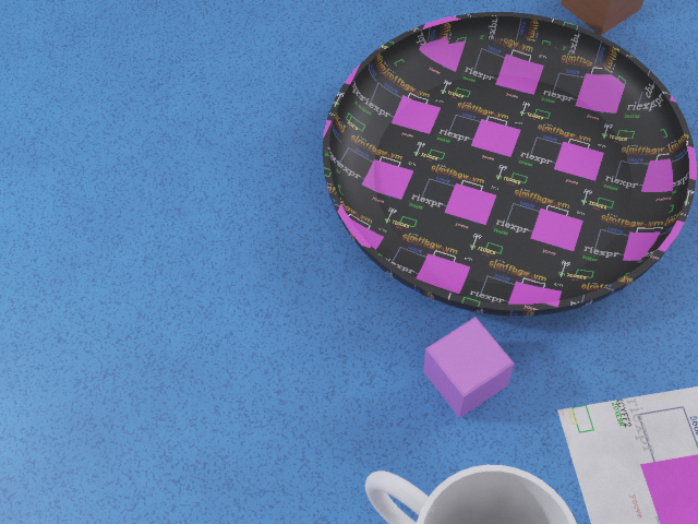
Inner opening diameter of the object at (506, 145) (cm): 24.2
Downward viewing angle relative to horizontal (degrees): 60
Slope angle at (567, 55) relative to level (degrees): 41
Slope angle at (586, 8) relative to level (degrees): 90
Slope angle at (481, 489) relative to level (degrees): 90
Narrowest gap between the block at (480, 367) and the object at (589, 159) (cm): 0.8
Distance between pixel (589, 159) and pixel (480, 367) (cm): 20.0
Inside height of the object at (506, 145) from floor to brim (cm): 3.0
